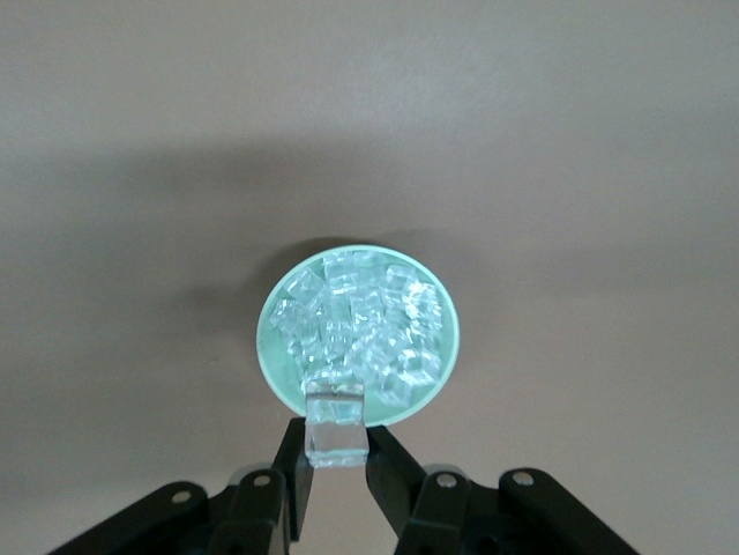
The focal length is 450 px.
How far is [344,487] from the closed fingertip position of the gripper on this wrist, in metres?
0.271

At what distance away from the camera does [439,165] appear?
317 millimetres

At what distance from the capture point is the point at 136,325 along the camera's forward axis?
0.340 meters

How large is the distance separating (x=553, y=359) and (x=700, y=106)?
21.5 cm

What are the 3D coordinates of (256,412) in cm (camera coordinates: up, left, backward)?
(-11.1, 9.6, -37.2)

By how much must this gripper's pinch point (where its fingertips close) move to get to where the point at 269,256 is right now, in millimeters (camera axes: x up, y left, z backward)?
(77, 65, -166)

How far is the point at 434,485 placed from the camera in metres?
0.111

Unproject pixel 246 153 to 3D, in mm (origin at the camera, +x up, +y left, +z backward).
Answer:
(86, 86, -306)

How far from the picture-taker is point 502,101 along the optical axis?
30.6 cm

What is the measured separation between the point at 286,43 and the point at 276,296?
163 mm

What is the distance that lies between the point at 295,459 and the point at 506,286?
0.259m

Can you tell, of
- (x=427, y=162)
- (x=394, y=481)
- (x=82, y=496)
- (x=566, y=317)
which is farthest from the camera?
(x=82, y=496)

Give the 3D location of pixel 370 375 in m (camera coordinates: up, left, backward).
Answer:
(-0.069, 0.002, -0.323)

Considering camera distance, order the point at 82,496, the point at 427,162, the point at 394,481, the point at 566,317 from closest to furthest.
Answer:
the point at 394,481
the point at 427,162
the point at 566,317
the point at 82,496

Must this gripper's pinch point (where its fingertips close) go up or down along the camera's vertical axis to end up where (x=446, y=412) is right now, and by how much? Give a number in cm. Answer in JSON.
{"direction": "down", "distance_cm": 5.5}

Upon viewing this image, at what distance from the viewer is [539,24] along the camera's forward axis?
292mm

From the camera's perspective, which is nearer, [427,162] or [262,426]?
[427,162]

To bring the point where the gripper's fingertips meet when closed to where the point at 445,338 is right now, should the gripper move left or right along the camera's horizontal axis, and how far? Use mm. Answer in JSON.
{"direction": "right", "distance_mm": 60}

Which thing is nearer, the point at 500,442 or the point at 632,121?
the point at 632,121

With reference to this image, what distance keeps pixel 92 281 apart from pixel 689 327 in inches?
18.85

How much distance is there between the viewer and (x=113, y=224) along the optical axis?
315 millimetres

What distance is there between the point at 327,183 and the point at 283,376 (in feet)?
0.454

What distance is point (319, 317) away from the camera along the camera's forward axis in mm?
305

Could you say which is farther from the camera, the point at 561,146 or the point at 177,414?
the point at 177,414

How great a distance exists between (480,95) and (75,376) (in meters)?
0.372

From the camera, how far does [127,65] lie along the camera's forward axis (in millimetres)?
283

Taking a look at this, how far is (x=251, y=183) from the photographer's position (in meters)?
0.312
